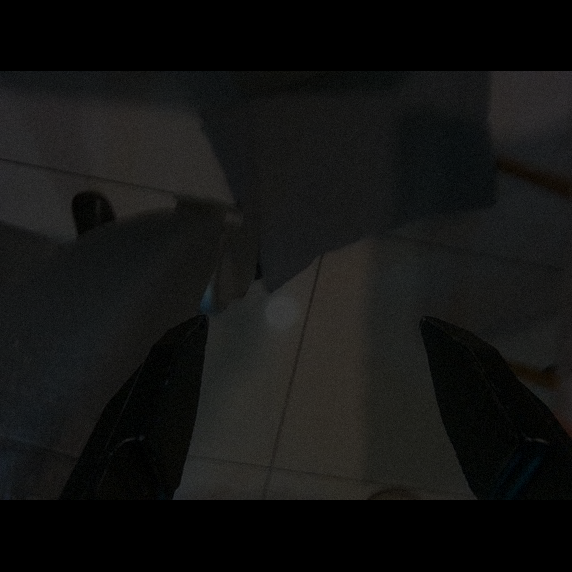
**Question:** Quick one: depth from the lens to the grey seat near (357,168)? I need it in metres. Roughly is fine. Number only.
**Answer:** 0.59

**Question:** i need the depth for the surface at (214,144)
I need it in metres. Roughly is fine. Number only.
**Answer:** 0.59

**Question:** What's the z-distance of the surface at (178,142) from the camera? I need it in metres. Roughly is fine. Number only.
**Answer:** 0.59

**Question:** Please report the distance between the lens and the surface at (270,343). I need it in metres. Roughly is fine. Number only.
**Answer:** 0.69

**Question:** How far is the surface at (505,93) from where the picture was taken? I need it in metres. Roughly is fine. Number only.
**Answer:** 0.58

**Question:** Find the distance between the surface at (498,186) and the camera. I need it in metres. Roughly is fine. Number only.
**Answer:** 0.62

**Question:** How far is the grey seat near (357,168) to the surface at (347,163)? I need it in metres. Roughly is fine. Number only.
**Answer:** 0.02

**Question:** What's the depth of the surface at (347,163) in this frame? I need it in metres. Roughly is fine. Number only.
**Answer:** 0.58

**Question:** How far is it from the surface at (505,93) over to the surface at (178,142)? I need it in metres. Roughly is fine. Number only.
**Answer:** 0.53

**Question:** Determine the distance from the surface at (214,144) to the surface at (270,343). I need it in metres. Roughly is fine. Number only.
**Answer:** 0.37

